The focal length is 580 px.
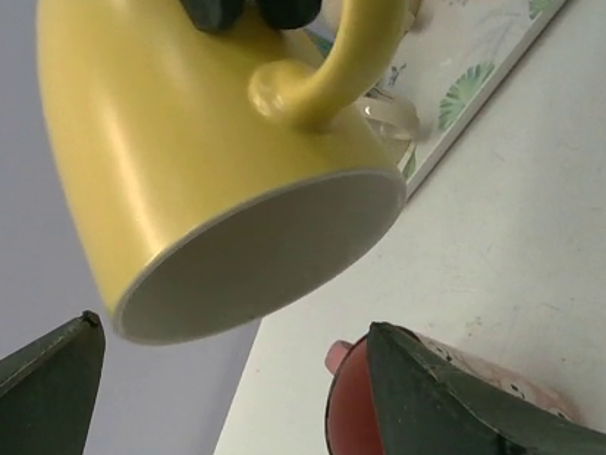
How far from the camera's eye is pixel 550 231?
0.404 metres

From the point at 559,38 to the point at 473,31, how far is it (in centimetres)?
10.9

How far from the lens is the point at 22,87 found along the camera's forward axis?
61.6 cm

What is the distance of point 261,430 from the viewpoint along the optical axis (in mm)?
621

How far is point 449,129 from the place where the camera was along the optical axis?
20.66 inches

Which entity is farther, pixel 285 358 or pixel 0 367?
pixel 285 358

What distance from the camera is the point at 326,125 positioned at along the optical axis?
0.385 feet

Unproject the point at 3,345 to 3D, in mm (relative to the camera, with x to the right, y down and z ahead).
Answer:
(-332, 130, 604)

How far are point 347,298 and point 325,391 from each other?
9.4cm

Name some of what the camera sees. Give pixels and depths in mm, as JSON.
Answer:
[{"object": "pink mug", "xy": [357, 414], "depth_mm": 337}]

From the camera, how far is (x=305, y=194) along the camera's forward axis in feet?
0.530

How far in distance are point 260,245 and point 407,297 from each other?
0.350m

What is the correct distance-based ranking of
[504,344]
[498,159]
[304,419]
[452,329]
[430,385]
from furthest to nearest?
[304,419] → [498,159] → [452,329] → [504,344] → [430,385]

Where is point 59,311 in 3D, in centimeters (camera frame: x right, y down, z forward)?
(-27.9, 9.6, 63.4)

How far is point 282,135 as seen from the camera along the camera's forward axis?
4.54 inches

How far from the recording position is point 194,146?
114 millimetres

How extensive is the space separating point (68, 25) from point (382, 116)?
0.423 metres

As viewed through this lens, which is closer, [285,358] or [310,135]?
[310,135]
